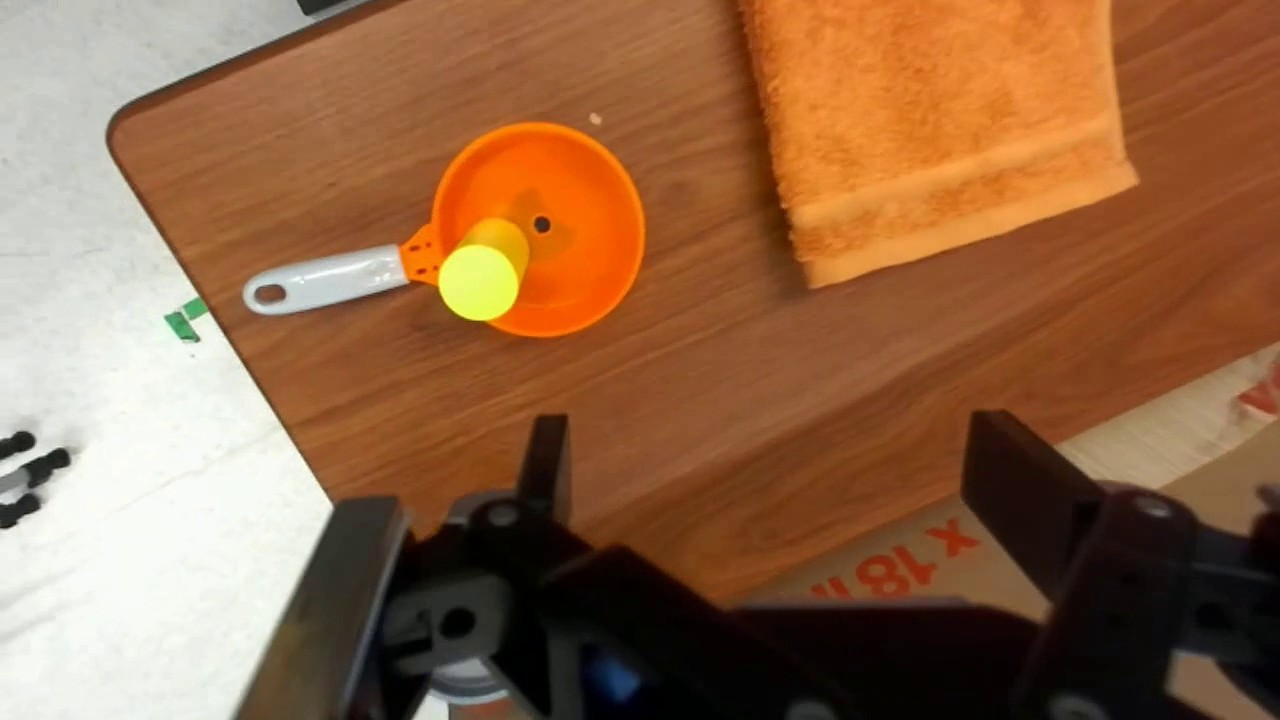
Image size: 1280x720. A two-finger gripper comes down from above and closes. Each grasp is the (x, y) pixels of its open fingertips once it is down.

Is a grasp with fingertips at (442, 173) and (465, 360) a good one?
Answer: Yes

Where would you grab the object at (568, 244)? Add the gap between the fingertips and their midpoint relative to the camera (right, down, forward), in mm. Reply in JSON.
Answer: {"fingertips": [[439, 303], [655, 273]], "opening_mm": 90, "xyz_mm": [-39, -31, 306]}

